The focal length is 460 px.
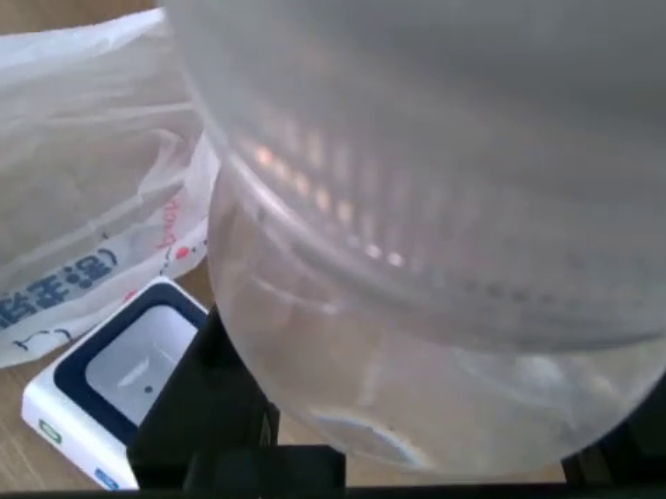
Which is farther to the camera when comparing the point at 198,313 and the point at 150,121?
the point at 150,121

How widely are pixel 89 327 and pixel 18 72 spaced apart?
0.548ft

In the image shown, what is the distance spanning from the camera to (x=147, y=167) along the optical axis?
395 millimetres

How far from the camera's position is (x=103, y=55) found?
1.091 ft

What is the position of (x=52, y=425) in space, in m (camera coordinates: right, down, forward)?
(-0.167, 0.106, 0.283)

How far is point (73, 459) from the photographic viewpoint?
0.964ft

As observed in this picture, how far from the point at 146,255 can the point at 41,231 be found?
3.12 inches

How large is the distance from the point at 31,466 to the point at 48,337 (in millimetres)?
82

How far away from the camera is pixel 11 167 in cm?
36.5

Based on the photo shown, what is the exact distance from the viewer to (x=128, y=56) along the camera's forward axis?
1.173 feet

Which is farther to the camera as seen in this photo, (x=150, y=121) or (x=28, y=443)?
(x=150, y=121)

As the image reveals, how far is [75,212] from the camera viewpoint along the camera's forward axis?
374 mm

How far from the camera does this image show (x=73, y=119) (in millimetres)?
387

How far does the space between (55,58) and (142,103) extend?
10.5 centimetres

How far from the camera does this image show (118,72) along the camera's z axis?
374mm

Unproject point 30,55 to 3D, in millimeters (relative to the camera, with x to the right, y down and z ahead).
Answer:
(-192, -124, 302)

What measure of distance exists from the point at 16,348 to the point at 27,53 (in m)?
0.18

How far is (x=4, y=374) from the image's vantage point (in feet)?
1.03

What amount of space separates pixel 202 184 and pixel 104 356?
0.515 feet

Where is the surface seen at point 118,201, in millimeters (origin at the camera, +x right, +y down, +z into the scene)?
(-172, -39, 380)

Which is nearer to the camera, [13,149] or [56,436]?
[56,436]
